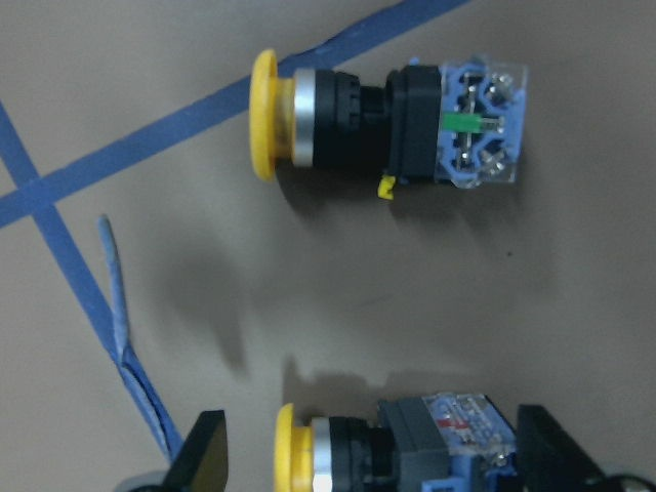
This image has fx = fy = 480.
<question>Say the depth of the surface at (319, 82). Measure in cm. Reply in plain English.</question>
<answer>The distance from the camera to the surface at (319, 82) is 13.4 cm.</answer>
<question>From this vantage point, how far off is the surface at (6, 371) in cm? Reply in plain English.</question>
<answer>Along the camera's viewing axis, the surface at (6, 371) is 18.4 cm out.</answer>
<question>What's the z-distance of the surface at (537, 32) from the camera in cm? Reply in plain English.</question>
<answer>The distance from the camera to the surface at (537, 32) is 15.8 cm.</answer>
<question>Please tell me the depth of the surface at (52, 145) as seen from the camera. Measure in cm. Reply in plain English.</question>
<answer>From where the picture was taken, the surface at (52, 145) is about 16.8 cm away.</answer>
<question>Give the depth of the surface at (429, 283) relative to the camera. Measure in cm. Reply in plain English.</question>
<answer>The depth of the surface at (429, 283) is 17.4 cm.</answer>
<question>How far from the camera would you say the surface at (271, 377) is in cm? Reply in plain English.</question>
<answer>The surface at (271, 377) is at a depth of 18.2 cm.</answer>
